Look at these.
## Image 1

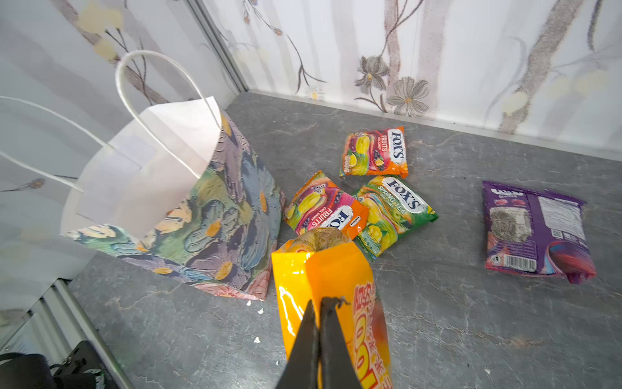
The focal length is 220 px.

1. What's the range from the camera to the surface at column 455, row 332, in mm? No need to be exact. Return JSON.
{"answer_mm": 321}
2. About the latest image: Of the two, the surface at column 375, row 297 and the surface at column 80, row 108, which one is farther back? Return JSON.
{"answer": "surface at column 80, row 108"}
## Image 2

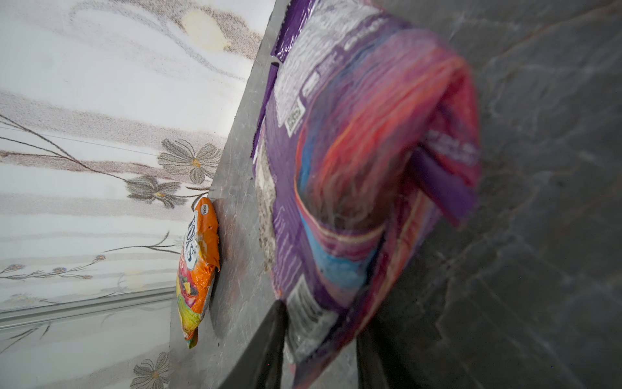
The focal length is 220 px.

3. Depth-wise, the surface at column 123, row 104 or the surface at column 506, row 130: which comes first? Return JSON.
{"answer": "surface at column 506, row 130"}
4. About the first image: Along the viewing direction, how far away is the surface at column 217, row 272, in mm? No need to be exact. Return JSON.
{"answer_mm": 289}
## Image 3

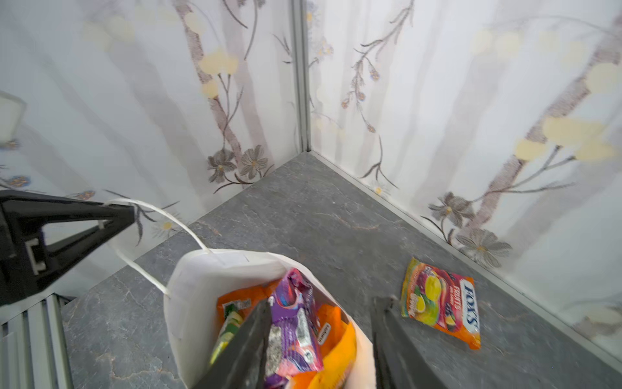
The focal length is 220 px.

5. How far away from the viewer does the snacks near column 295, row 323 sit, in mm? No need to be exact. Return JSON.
{"answer_mm": 248}
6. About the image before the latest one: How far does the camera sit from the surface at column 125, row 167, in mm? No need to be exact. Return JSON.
{"answer_mm": 338}
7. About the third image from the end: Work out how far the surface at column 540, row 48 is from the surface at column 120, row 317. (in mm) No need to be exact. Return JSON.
{"answer_mm": 922}
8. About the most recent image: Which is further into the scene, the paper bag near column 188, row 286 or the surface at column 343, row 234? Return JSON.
{"answer": "surface at column 343, row 234"}
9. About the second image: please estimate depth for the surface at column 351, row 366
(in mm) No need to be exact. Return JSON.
{"answer_mm": 99}
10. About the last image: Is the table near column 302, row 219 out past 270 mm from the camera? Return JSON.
{"answer": true}
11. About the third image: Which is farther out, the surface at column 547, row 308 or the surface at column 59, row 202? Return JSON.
{"answer": "surface at column 547, row 308"}
